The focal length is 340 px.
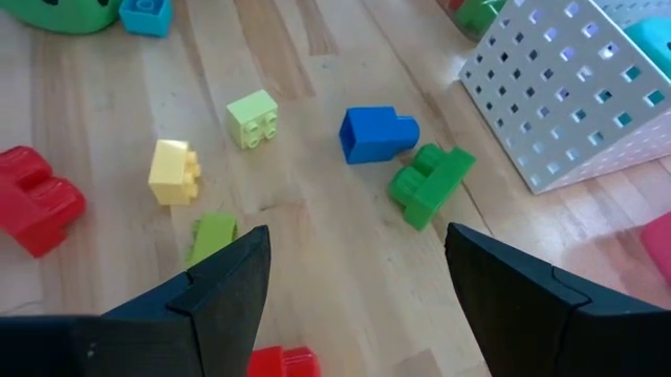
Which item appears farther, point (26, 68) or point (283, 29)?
point (283, 29)

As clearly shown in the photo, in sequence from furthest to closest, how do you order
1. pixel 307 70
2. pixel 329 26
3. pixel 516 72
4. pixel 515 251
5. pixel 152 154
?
pixel 329 26 > pixel 307 70 > pixel 516 72 > pixel 152 154 > pixel 515 251

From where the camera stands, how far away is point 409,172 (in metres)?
0.249

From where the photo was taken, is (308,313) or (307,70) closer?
(308,313)

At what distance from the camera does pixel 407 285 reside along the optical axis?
235 mm

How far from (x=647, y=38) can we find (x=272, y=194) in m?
0.336

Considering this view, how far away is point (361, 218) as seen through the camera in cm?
25.3

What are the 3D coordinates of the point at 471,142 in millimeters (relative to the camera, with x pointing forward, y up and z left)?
(309, 39, -123)

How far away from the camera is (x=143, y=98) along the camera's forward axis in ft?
0.875

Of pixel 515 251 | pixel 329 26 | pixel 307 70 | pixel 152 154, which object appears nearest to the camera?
pixel 515 251

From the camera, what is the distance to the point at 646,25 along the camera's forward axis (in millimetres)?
293

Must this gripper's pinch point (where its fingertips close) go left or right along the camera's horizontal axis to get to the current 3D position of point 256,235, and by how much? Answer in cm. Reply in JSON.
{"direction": "left", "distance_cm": 3.3}

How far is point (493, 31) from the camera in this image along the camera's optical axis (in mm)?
293

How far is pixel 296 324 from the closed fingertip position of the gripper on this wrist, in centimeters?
12.6

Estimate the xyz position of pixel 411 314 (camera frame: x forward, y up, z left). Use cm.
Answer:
(22.7, -8.5, -5.1)

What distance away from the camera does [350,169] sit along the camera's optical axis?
272mm

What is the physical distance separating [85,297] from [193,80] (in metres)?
0.179

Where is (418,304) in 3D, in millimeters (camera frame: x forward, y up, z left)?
(231, -80, -57)

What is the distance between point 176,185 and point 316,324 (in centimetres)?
12.1

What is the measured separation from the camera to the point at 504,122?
0.302 m

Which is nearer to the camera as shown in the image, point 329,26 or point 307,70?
point 307,70

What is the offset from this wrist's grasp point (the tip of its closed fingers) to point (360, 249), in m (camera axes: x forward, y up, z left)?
(0.132, -0.026, -0.007)

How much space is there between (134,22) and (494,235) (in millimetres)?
341

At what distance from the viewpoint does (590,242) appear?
0.924ft

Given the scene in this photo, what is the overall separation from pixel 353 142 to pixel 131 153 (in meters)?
0.160

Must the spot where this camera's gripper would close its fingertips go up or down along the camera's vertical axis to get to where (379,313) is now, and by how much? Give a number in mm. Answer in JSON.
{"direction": "down", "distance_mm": 65}

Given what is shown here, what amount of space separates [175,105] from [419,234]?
0.215m
